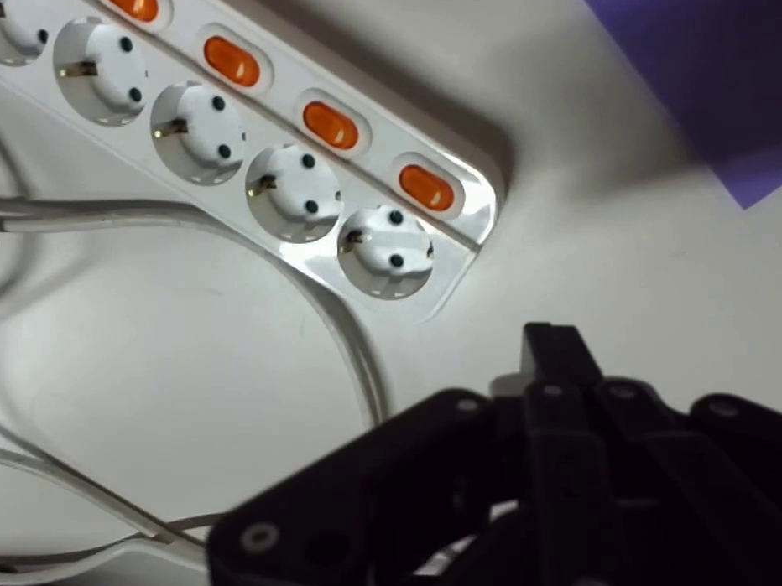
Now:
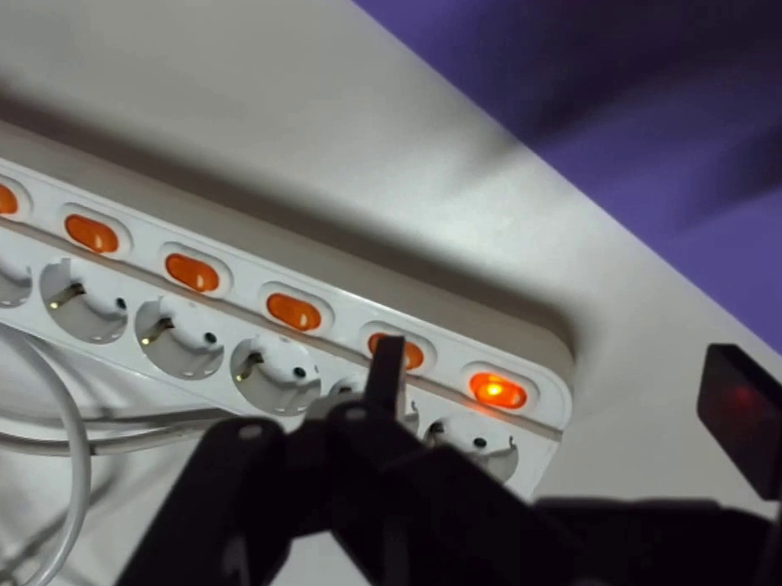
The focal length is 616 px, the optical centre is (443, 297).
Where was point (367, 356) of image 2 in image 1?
[300, 129]
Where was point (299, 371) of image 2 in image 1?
[223, 150]
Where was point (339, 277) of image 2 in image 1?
[285, 38]
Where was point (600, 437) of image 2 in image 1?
[517, 280]
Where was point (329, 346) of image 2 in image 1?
[262, 110]
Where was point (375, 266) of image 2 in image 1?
[324, 50]
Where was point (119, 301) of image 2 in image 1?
[41, 33]
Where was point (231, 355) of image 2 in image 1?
[153, 103]
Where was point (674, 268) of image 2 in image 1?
[619, 100]
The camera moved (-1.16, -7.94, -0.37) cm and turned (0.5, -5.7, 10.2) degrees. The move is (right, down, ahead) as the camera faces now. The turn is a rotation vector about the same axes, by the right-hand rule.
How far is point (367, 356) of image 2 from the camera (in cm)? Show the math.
Same point in image 1: (300, 129)
Lens distortion: small
Without the rotation = (300, 129) rotated by (-0.5, 5.7, -10.2) degrees = (337, 160)
Parallax in y = 160 - 356 = -196 px
Pixels from centre = 160 - 297 = -137 px
Depth = (focal length * move down - pixels from centre * move ahead) / parallax = (616 * (-7.94) - (-137) * (-0.37)) / (-196) = (-4891.04 - 50.69) / (-196) = -4941.73 / (-196) = 25.2 cm
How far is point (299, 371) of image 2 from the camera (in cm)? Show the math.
Same point in image 1: (223, 150)
Lens distortion: small
Without the rotation = (223, 150) rotated by (-0.5, 5.7, -10.2) degrees = (269, 195)
Parallax in y = 195 - 371 = -176 px
Pixels from centre = 195 - 297 = -102 px
Depth = (focal length * move down - pixels from centre * move ahead) / parallax = (616 * (-7.94) - (-102) * (-0.37)) / (-176) = (-4891.04 - 37.74) / (-176) = -4928.78 / (-176) = 28.0 cm
